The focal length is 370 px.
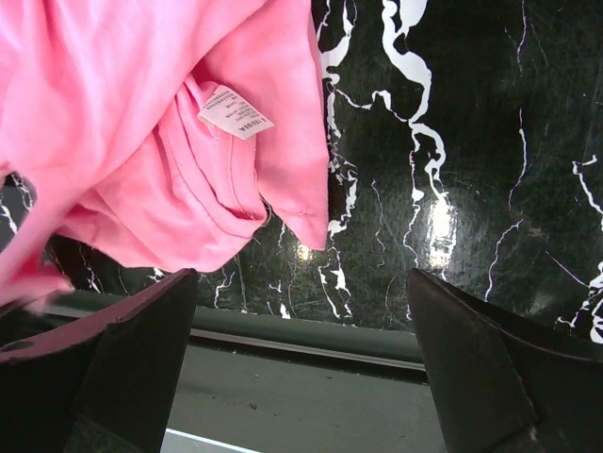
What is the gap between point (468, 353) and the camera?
95 mm

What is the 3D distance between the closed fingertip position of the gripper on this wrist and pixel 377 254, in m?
0.105

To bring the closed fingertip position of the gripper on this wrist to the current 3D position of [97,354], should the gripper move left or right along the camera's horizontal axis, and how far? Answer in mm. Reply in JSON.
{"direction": "left", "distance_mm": 43}

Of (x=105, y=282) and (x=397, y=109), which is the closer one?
(x=397, y=109)

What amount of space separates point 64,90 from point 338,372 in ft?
0.904

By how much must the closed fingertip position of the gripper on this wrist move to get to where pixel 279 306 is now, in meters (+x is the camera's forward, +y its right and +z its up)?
(0.136, -0.018, -0.039)

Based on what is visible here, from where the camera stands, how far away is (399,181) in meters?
0.220

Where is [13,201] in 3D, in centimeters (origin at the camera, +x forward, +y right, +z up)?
(33.6, -26.9, 2.7)

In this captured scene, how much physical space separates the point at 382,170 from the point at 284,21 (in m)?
0.097

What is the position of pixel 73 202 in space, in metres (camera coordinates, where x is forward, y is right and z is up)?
(0.257, -0.164, 0.020)

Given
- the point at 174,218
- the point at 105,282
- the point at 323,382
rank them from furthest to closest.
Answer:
the point at 105,282 → the point at 323,382 → the point at 174,218

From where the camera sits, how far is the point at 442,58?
0.618 ft

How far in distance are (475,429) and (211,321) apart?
0.259 m

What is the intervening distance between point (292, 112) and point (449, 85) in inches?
3.36

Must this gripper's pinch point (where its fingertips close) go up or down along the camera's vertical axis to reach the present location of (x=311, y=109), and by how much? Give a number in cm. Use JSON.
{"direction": "up", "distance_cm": 8.7}

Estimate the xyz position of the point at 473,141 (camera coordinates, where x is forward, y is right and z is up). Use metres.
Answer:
(0.199, 0.091, 0.048)

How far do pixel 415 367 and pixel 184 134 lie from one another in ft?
0.738

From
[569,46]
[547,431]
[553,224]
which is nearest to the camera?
[547,431]

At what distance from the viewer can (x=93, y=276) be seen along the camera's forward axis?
1.120 feet

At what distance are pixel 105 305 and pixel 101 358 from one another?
31.4 centimetres

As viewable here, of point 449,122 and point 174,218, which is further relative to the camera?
point 174,218

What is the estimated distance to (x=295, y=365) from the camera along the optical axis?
0.304 m

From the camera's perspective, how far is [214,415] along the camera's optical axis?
359 millimetres

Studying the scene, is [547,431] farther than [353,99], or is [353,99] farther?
[353,99]

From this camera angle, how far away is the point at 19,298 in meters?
0.229

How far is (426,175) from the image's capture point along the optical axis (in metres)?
0.213

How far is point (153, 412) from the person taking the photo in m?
0.107
